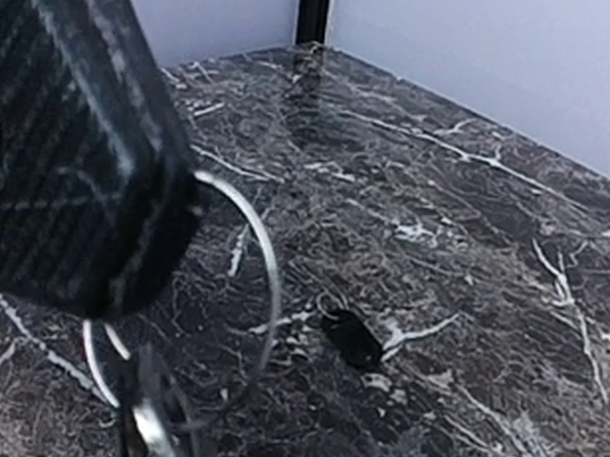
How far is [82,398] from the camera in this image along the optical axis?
329 mm

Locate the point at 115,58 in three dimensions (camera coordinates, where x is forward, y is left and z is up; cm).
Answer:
(5.7, 1.7, 1.5)

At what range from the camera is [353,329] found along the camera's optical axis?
0.389 m

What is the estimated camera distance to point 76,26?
0.056m

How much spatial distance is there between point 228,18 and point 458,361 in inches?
23.95

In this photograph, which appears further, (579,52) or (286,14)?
(286,14)

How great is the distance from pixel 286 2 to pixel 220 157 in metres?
0.405

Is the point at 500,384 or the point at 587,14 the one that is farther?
the point at 587,14

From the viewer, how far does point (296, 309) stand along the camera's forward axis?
404 mm

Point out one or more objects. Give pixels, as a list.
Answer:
- keyring (276,285)

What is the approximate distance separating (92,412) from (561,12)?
568 millimetres

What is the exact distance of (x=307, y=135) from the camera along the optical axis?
2.021ft

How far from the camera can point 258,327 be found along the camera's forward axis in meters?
0.386

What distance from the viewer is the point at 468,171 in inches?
22.99

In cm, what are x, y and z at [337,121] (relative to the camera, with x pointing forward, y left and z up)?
(65.1, -3.1, 10.3)

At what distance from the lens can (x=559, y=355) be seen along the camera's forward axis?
38.2 cm

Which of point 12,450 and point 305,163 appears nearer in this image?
point 12,450

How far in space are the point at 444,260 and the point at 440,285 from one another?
0.031 meters
